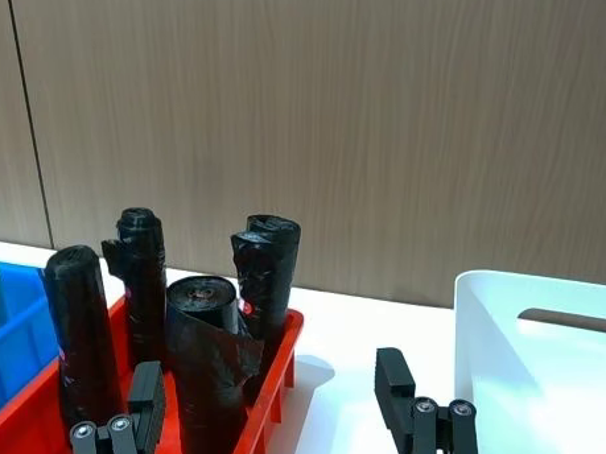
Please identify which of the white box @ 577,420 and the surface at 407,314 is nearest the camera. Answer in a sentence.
Of the two, the white box @ 577,420 and the surface at 407,314, the one nearest the camera is the white box @ 577,420.
